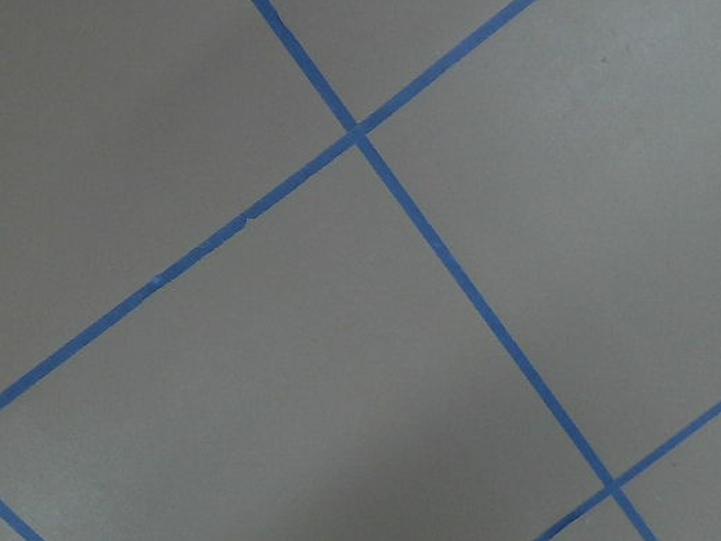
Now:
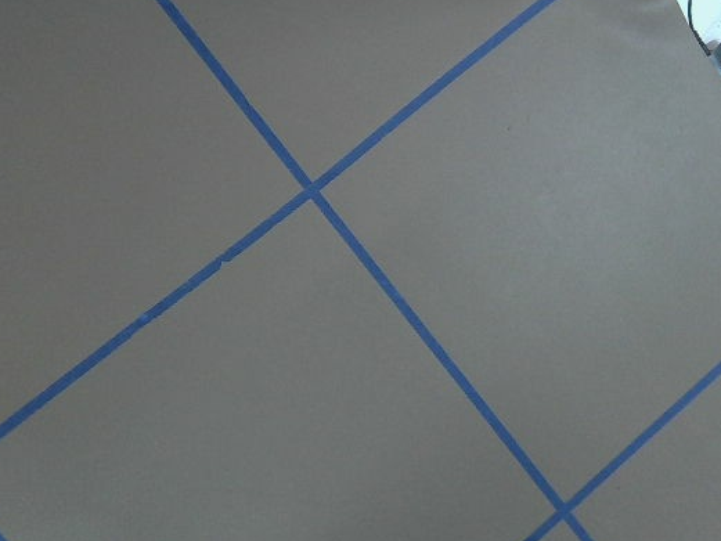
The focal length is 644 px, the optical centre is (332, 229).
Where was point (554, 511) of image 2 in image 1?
[601, 486]
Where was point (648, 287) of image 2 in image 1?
out of view
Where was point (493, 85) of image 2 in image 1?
[590, 2]
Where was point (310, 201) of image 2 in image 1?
[354, 147]
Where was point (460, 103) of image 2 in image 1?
[546, 25]
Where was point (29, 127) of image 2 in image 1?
[6, 49]
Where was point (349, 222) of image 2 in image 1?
[400, 172]
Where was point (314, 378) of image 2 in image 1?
[351, 349]
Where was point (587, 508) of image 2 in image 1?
[638, 485]
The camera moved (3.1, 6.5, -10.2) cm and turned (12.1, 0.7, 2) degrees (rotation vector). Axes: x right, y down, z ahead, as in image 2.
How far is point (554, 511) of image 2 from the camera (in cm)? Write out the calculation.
In image 1: (601, 486)
Lens distortion: small
Without the rotation = (601, 486) rotated by (-12.1, -0.7, -2) degrees = (635, 648)
Disparity in y = 648 − 511 = 137 px
Pixels from centre = 648 − 229 = 419 px
Depth = (focal length × move down − pixels from centre × move ahead) / disparity = (644 × 6.5 − 419 × (-10.2)) / 137 = (4186 − (-4273.8)) / 137 = 8459.8 / 137 = 61.8 cm
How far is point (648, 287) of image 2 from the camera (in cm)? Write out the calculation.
In image 1: out of view, so can't triangulate
Depth by eye ≈ 63.5 cm
